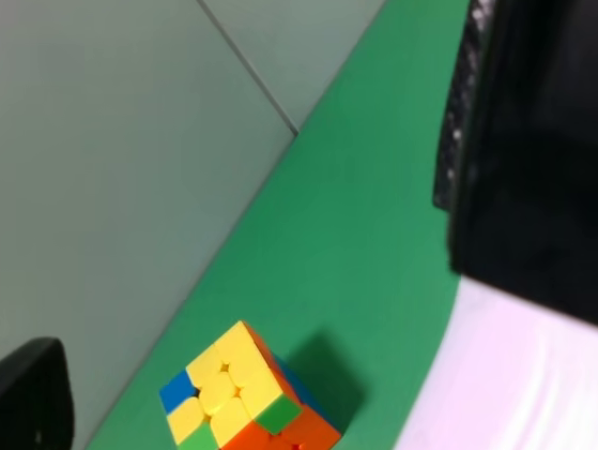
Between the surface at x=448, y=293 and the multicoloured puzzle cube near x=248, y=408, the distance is 0.128 m.
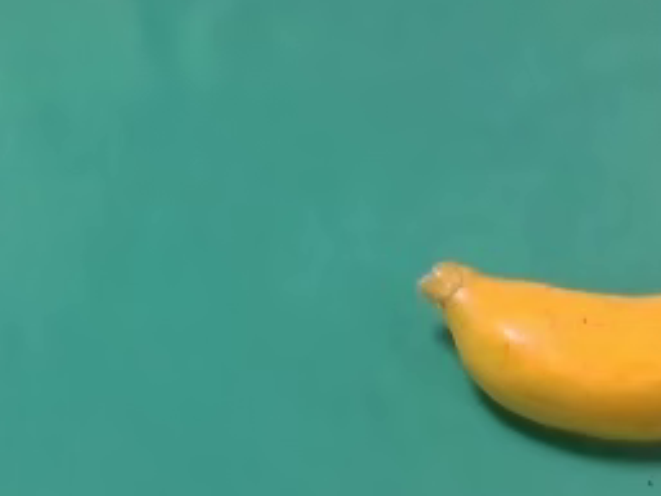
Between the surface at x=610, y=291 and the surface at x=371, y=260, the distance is 0.064 m.
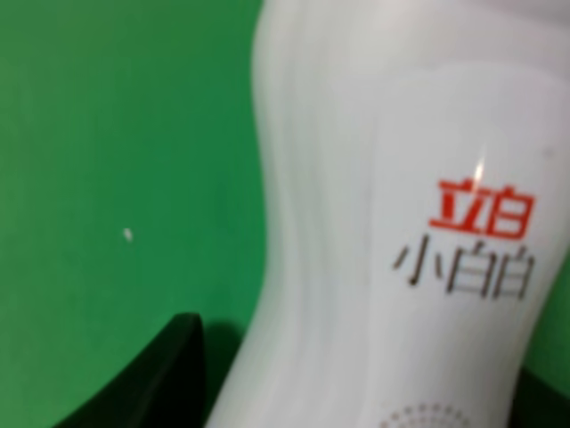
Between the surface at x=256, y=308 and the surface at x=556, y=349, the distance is 0.076 m.
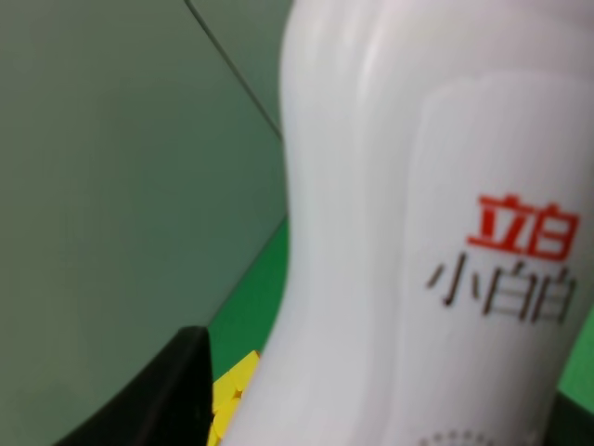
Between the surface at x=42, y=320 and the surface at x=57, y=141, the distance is 0.115 m.
